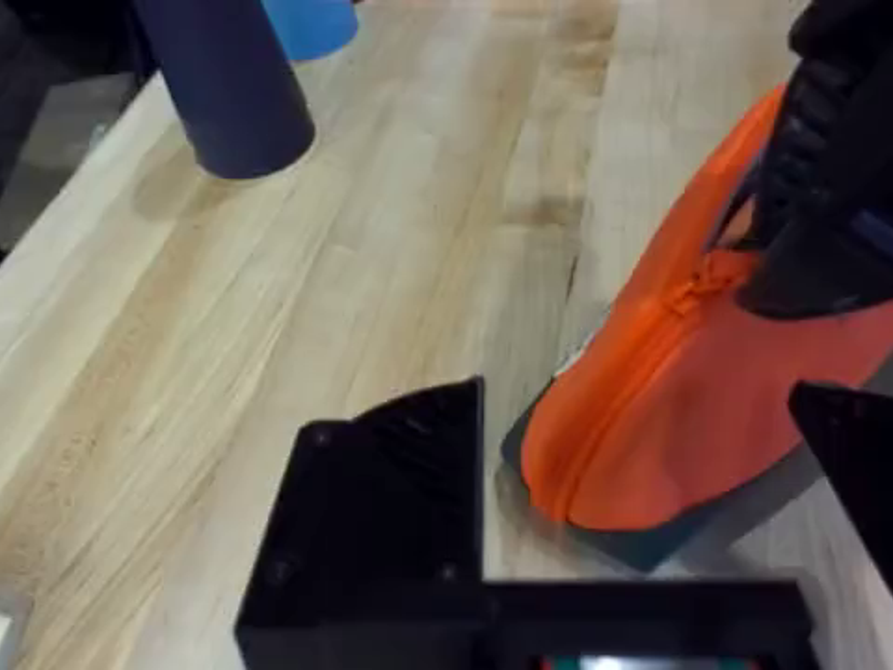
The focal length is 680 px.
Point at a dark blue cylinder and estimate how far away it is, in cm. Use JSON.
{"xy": [237, 93], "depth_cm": 37.0}
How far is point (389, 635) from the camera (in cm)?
10.6
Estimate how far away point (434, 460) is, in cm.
15.0
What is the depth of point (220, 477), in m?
0.294
